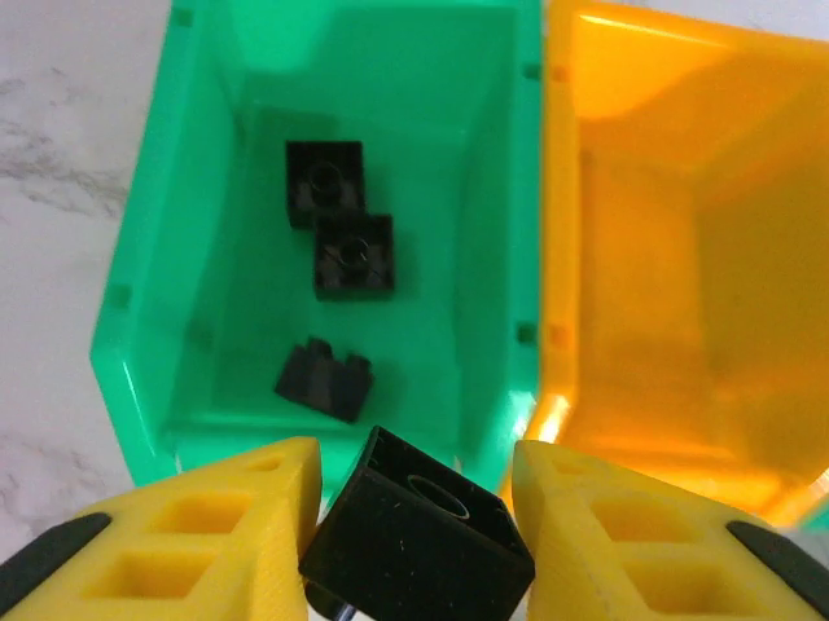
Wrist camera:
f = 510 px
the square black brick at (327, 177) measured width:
3.2 cm
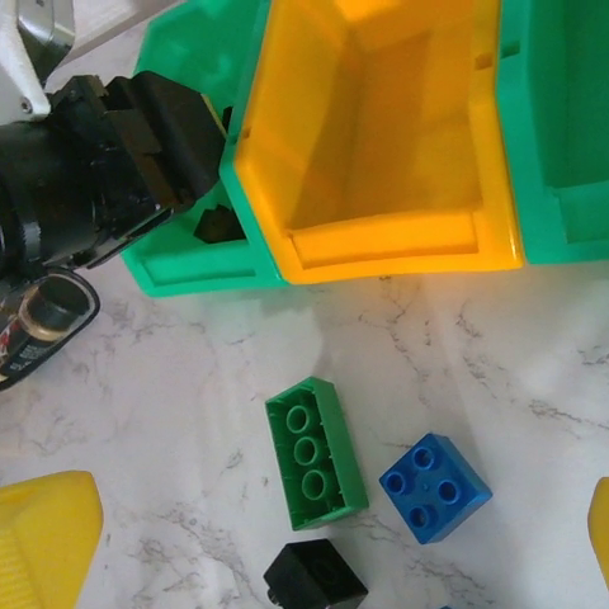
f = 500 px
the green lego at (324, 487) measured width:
3.6 cm
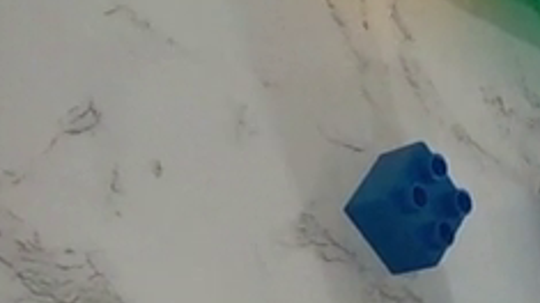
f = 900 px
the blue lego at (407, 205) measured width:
3.5 cm
